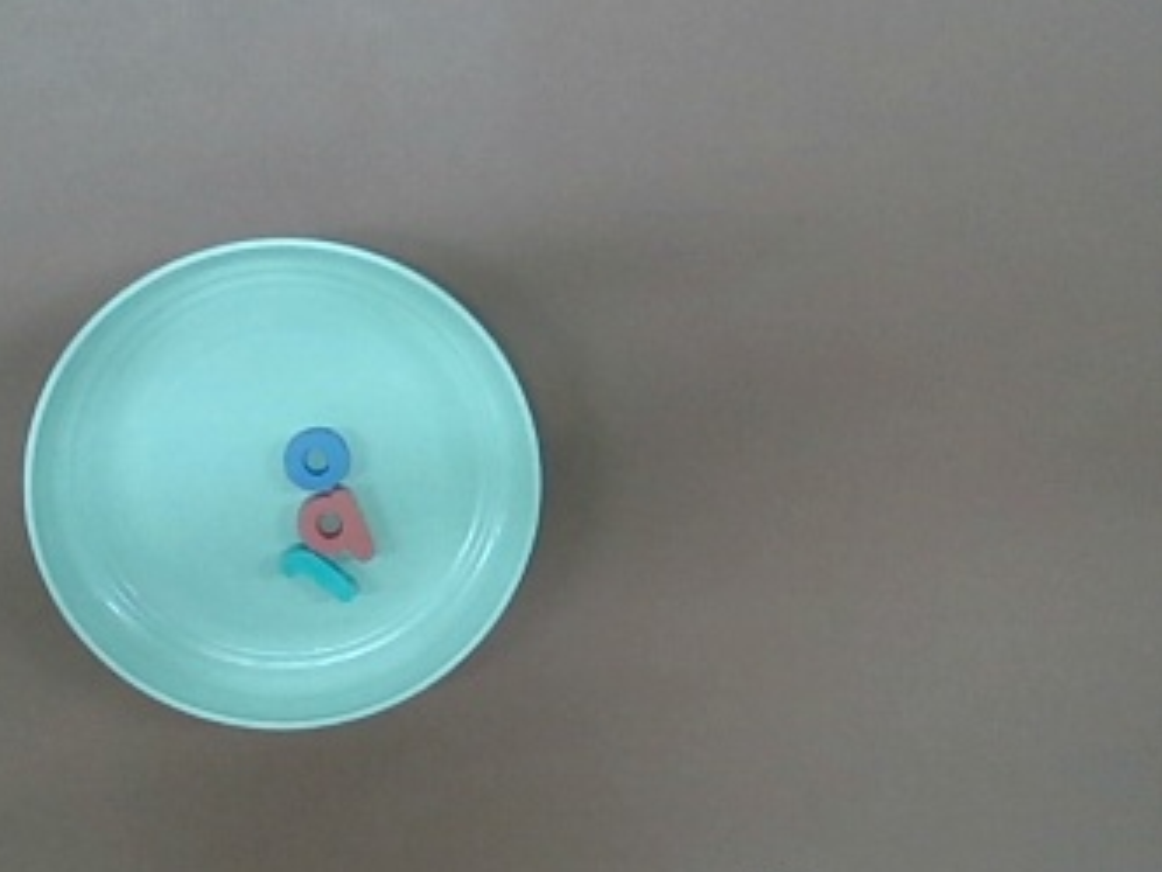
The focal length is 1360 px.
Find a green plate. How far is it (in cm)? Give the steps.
Pixel: (253, 344)
Edges: (26, 483), (540, 483)
Apparent span = 540 - 26 = 514 px
Actual span ~ 19.8 cm
Depth = focal length * actual span / apparent span = 1360 * 19.8 / 514 = 52.4 cm
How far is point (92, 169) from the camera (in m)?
0.514
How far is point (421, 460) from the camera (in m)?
0.547
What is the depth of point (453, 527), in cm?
55.2
